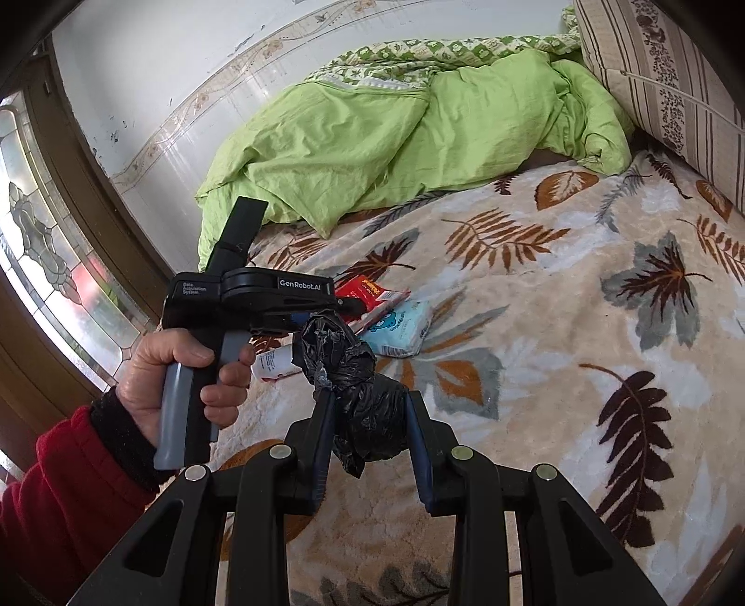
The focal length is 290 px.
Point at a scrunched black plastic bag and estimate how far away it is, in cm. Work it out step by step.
Pixel: (335, 361)
Edge pixels: (322, 312), (387, 458)
Span in the image = √((387 − 322)² + (458 − 312)²) = 160 px
Actual span ≈ 7.4 cm
Depth = focal length × actual span / span in the image = 290 × 7.4 / 160 = 13.4 cm
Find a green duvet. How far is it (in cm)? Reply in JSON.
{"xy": [391, 123], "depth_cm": 43.0}
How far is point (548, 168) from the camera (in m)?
0.394
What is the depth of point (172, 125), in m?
0.655
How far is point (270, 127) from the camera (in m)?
0.451
